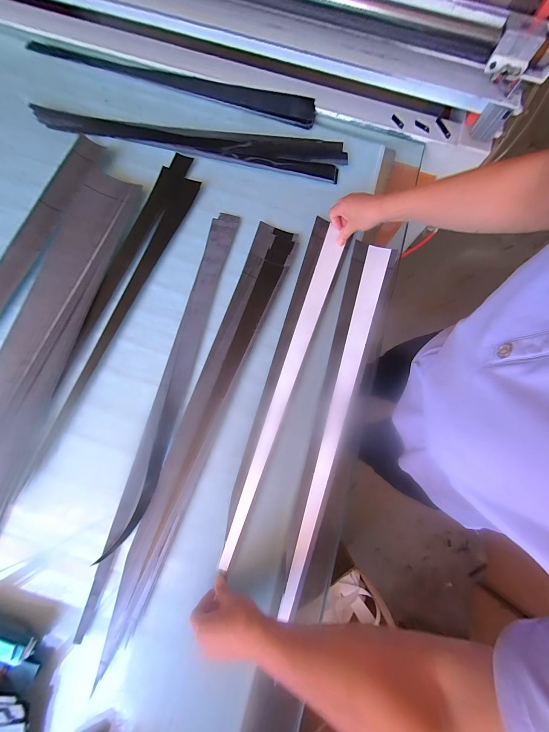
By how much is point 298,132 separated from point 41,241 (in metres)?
0.674

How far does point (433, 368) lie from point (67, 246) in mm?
749

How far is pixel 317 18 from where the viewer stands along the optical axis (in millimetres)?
506

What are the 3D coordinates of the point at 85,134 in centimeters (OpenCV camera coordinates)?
(-48.1, -59.0, 61.2)

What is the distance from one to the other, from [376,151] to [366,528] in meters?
1.528

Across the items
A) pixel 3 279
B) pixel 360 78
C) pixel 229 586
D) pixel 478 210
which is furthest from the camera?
pixel 360 78

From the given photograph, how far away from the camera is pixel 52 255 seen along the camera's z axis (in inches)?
20.64

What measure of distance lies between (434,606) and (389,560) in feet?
0.775

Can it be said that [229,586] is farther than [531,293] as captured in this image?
Yes

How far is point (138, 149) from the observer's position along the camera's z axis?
0.589 m

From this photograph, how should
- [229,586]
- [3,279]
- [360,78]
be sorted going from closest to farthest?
[229,586] → [3,279] → [360,78]

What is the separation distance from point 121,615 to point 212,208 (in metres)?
0.823

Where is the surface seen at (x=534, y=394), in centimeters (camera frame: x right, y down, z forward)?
(18.9, 2.1, 17.5)

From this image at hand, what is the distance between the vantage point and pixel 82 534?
428mm

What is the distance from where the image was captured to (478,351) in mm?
240

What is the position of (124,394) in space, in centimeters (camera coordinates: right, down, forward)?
(-30.2, 5.7, 48.2)

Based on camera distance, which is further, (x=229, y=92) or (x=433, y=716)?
(x=229, y=92)

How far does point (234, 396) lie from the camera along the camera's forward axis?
492 mm

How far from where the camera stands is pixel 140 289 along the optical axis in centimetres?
53.7

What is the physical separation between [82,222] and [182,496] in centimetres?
62.5

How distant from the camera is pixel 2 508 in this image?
0.435 meters

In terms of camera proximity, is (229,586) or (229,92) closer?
(229,586)

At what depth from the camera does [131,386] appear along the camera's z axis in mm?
486
